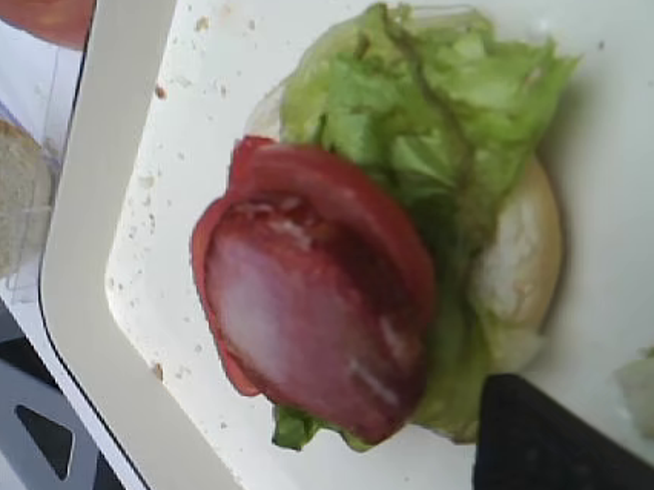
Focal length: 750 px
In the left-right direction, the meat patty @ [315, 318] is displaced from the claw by 1.5 cm to the right.
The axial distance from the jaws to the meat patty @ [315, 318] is 2.2 cm.
